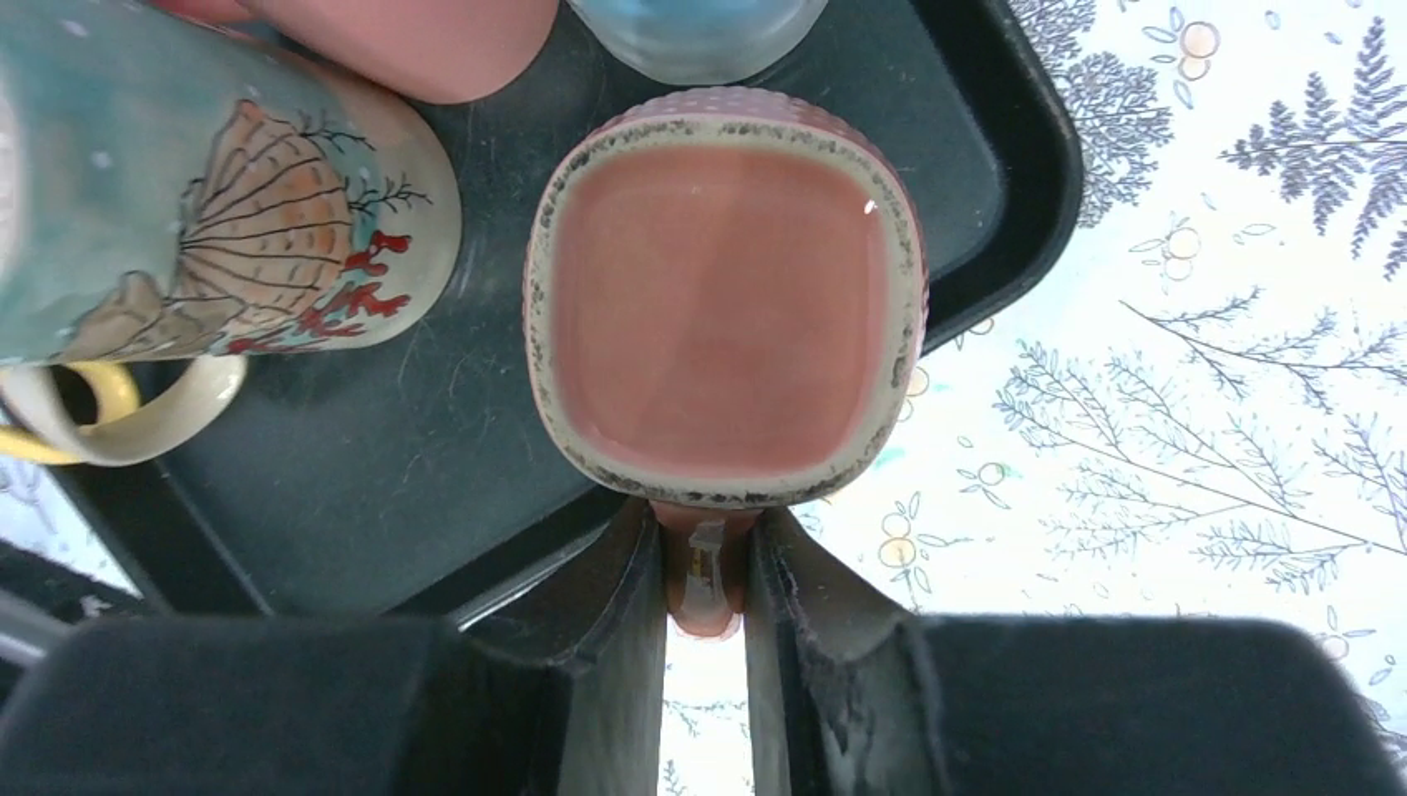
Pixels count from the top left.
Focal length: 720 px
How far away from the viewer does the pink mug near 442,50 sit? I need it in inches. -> about 7.7 in
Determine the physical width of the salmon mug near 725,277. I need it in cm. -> about 5.3 cm
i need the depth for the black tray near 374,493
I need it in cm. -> about 26.6 cm
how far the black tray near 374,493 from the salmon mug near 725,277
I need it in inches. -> about 8.8 in
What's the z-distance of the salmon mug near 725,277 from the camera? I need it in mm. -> about 90 mm
